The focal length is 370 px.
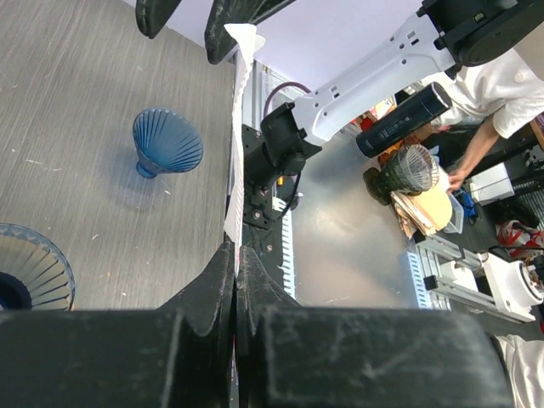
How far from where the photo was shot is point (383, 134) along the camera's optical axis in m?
0.873

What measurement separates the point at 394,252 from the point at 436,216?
145mm

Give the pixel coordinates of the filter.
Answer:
(238, 127)

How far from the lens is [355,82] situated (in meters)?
0.469

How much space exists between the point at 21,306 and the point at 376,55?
455 millimetres

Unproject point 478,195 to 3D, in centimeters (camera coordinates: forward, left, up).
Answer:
(367.4, -195.9, 8.4)

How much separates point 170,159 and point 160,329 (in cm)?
48.5

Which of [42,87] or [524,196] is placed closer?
[42,87]

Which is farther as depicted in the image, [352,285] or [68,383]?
[352,285]

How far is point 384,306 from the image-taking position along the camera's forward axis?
0.709 meters

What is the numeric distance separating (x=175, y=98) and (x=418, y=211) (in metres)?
0.588

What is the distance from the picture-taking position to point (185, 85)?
63.8cm

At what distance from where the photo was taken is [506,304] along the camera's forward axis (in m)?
0.942

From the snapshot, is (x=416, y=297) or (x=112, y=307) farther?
(x=416, y=297)

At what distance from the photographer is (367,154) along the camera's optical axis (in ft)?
3.004

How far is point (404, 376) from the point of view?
0.103ft

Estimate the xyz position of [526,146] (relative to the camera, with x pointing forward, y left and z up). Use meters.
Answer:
(3.247, -2.121, 0.480)

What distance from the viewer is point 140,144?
1.515 feet
